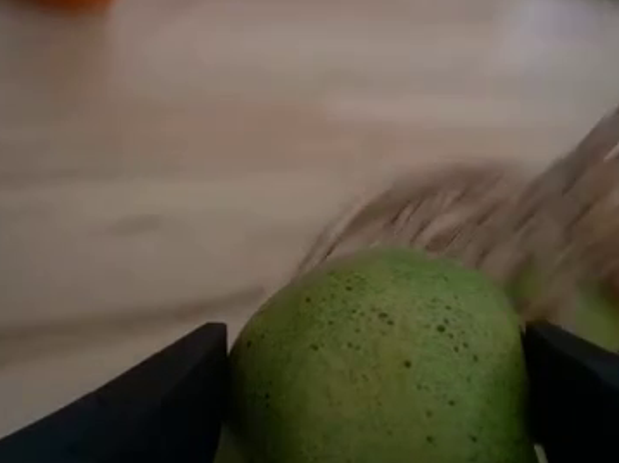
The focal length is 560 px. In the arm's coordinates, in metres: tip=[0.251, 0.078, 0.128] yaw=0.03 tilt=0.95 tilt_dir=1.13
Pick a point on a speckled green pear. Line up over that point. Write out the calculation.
Speckled green pear: at (379, 405)
Where the gripper would land: (383, 352)
Offset right in the image ≈ -0.014 m
Offset up in the image ≈ -0.015 m
Image right, in the arm's axes = (cos(yaw), sin(yaw)) = (cos(0.03), sin(0.03)) = (1.000, 0.030)
Image up, in the arm's axes = (-sin(yaw), cos(yaw)) = (-0.030, 1.000)
Move = offset right * image right + offset up * image up = -0.014 * (1.000, 0.030) + (-0.015) * (-0.030, 1.000) = (-0.014, -0.015) m
Goal = tip + move = (0.251, 0.078) + (-0.014, -0.015) = (0.237, 0.063) m
Length of the move = sqrt((-0.014)^2 + (-0.015)^2) = 0.021 m
Lined up before moving (within 0.02 m)? 0.021 >= 0.02, so no
